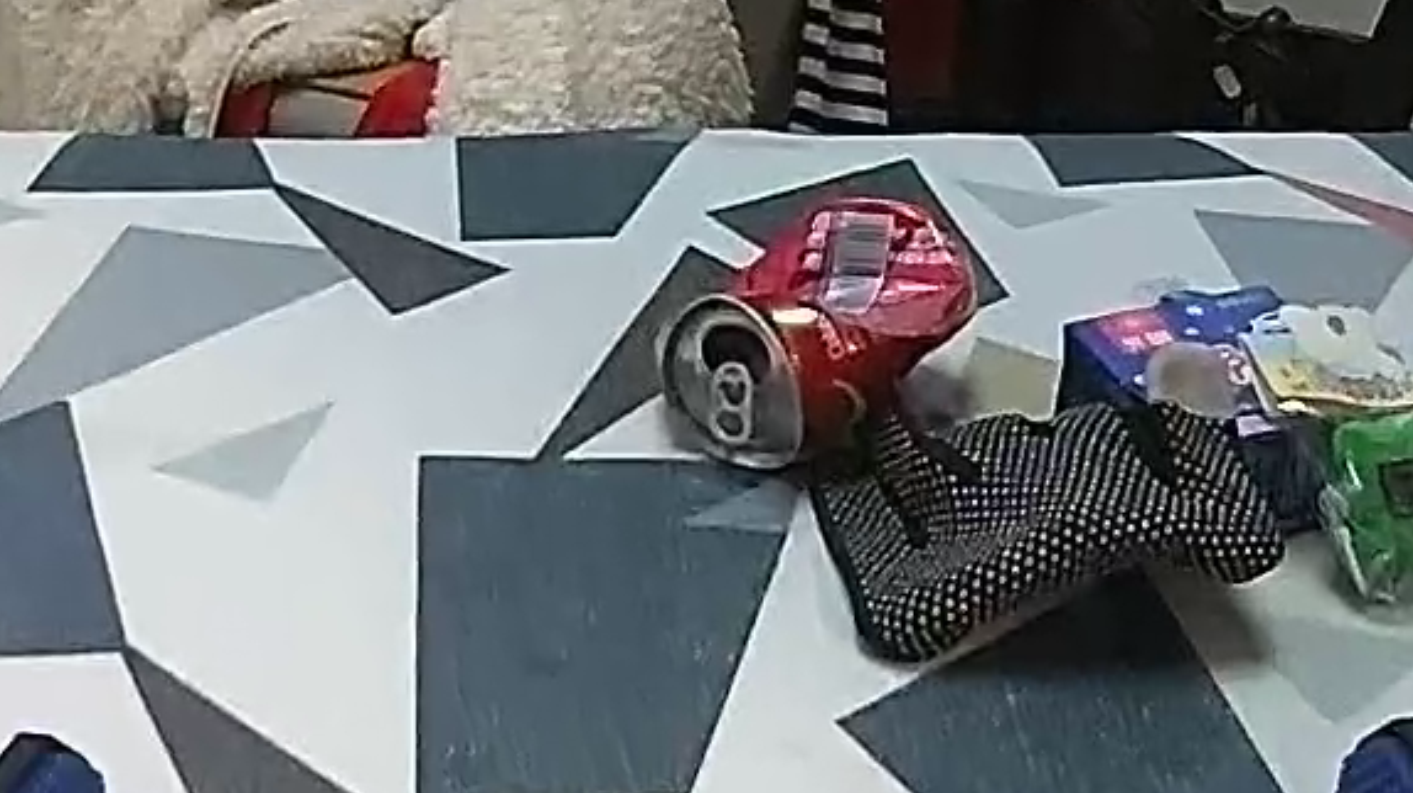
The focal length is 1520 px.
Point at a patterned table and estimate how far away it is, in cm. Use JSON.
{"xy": [232, 639], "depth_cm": 37.9}
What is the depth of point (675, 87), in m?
0.80
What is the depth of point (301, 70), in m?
0.90
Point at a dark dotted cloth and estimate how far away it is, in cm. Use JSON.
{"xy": [1032, 533], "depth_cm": 37.2}
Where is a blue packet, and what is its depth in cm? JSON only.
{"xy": [1155, 355], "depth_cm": 41.1}
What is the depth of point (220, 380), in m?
0.49
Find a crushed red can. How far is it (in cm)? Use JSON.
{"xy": [816, 323], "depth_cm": 43.4}
